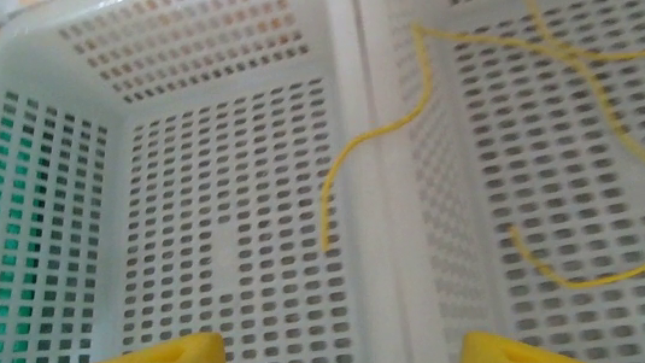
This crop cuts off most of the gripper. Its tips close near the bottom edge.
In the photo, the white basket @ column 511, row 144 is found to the right of the gripper.
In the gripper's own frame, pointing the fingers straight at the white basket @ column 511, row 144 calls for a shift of 11 cm to the right and 4 cm down.
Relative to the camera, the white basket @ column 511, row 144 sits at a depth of 30 cm.
